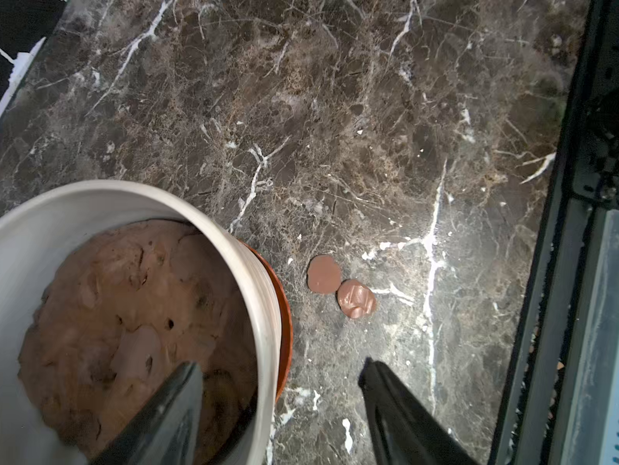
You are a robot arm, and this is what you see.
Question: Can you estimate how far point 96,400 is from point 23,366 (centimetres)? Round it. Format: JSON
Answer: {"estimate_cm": 6}

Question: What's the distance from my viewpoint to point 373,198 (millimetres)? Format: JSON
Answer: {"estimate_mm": 328}

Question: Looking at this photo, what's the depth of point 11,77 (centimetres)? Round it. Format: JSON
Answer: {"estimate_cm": 34}

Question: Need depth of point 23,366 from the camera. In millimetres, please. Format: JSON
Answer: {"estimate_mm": 167}

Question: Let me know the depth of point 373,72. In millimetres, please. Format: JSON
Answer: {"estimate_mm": 355}

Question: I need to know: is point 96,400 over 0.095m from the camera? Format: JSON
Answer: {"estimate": true}

